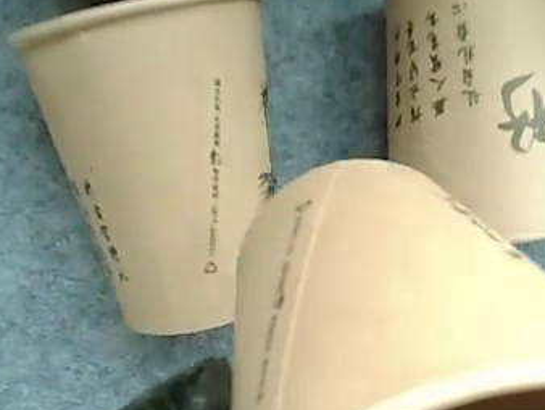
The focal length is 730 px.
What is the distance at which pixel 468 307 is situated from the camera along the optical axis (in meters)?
0.089

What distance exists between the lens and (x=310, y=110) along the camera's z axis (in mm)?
273

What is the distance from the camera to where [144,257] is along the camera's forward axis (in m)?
0.205

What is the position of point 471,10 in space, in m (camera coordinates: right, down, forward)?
(0.059, -0.058, 0.223)

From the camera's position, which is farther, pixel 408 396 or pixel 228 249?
pixel 228 249

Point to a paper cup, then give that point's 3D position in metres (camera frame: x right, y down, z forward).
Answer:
(432, 331), at (0.019, 0.015, 0.084)

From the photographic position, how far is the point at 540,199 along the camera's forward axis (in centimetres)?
21.7

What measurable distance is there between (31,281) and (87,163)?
0.078 metres

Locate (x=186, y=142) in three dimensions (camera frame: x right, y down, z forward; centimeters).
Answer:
(-2.3, -1.6, 19.3)

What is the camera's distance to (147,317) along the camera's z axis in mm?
213

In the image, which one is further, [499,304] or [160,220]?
[160,220]

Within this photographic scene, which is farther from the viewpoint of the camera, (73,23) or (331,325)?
(73,23)

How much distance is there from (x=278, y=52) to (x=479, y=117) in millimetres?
82

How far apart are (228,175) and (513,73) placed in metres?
0.090

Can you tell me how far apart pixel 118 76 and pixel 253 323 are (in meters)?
0.094

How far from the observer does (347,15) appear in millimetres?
275

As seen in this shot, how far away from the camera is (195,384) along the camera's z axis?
0.122 meters

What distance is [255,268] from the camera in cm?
13.1
